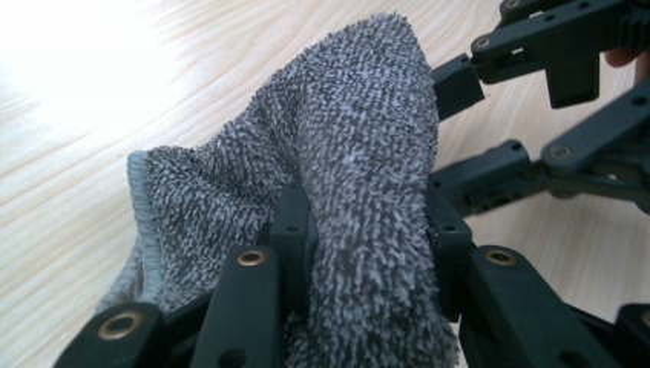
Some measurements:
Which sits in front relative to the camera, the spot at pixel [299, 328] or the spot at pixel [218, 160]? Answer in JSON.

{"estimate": "spot at pixel [299, 328]"}

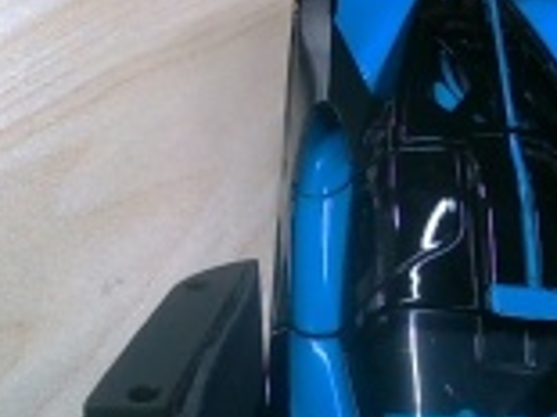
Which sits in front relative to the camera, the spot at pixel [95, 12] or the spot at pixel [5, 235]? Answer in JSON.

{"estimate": "spot at pixel [5, 235]"}

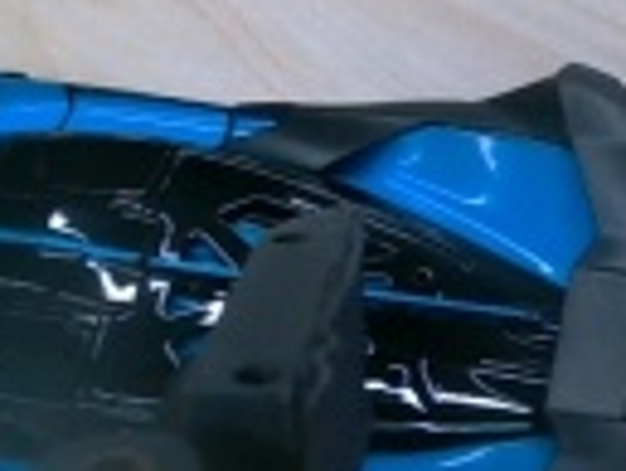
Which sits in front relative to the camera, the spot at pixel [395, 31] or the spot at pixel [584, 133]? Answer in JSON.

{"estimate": "spot at pixel [584, 133]"}

